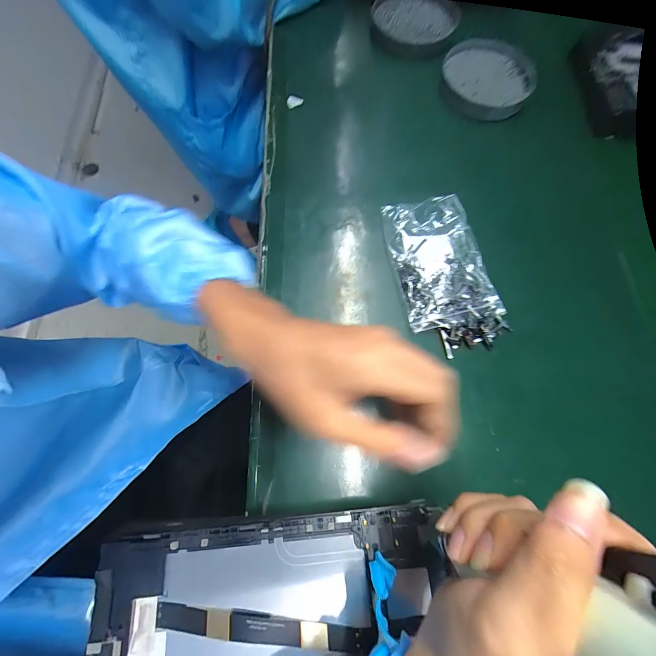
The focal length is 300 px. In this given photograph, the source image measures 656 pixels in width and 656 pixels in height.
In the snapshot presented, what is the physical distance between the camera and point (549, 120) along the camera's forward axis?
1.246ft

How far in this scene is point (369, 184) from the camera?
41.14 inches

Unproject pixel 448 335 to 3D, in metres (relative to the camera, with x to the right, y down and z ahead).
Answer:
(0.114, 0.007, 0.283)

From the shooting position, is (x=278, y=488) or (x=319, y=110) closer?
(x=278, y=488)

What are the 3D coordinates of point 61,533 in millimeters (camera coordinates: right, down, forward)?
(-180, 138, 201)

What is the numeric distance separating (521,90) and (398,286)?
0.327 m

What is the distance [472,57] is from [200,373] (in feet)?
1.813

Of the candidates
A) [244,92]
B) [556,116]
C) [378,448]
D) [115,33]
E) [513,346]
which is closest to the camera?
[378,448]

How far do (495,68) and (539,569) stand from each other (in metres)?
0.530

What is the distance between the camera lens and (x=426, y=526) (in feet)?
0.707

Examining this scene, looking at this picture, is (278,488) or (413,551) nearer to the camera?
(413,551)

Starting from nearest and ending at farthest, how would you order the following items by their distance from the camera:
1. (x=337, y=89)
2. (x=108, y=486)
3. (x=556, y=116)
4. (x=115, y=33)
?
(x=108, y=486)
(x=556, y=116)
(x=115, y=33)
(x=337, y=89)

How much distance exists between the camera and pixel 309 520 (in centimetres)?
21.6

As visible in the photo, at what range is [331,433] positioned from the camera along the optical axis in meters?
0.174

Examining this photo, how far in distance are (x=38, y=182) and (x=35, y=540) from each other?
0.249m

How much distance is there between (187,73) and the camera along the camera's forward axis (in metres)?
0.477

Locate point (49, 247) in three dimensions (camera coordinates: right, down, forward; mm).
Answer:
(-205, -59, 219)

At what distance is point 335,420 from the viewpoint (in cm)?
17.1

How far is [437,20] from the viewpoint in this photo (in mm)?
440

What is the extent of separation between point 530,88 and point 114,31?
57.2cm

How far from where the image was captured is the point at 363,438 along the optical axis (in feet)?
0.554

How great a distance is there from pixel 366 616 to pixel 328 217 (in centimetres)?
33.1

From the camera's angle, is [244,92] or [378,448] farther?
[244,92]
